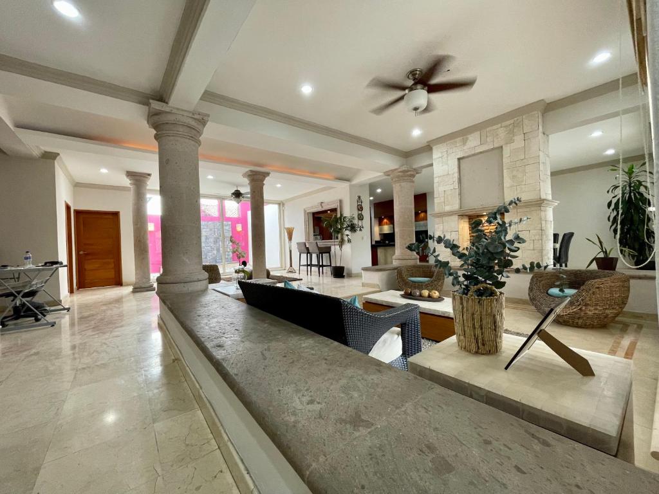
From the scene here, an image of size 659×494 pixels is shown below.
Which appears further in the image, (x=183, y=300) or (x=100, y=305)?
(x=100, y=305)

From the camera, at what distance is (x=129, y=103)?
2945 mm

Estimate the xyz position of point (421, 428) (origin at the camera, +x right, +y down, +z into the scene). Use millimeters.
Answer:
(208, 412, 607)

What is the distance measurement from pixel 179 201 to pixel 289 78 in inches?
74.4

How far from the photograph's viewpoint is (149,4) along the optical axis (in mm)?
1963

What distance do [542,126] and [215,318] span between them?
515 centimetres

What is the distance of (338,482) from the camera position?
481 millimetres

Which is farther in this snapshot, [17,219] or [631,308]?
[17,219]

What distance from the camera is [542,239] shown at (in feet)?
13.3

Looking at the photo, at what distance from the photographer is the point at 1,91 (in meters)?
2.58

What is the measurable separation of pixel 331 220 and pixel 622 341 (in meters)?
6.16

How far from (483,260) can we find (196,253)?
2.95 metres

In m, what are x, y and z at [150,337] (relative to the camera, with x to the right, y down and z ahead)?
(-1.90, 0.96, 2.85)

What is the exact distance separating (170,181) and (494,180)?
191 inches

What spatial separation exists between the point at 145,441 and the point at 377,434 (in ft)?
4.43

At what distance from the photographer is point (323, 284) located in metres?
6.42

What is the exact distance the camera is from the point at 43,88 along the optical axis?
2.62 m

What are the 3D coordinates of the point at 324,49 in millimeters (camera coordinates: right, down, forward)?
(-54, -1949, 2646)

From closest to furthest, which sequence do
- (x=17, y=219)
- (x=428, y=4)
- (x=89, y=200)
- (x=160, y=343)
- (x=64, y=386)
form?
(x=64, y=386) < (x=428, y=4) < (x=160, y=343) < (x=17, y=219) < (x=89, y=200)

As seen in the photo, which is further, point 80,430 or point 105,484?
point 80,430

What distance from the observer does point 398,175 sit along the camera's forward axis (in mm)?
5922

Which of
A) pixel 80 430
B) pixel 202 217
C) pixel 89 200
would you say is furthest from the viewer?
pixel 202 217

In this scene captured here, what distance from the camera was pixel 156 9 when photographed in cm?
201
